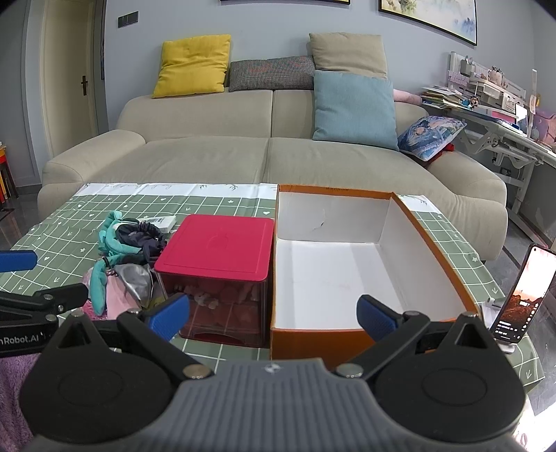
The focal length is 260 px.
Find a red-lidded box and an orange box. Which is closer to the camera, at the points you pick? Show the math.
Red-lidded box: at (217, 258), depth ≈ 25.5 cm
Orange box: at (342, 243), depth ≈ 47.3 cm
Depths: 25.5 < 47.3
Closer: red-lidded box
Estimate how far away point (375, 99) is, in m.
1.090
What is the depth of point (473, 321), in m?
0.070
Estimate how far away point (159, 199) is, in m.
0.624
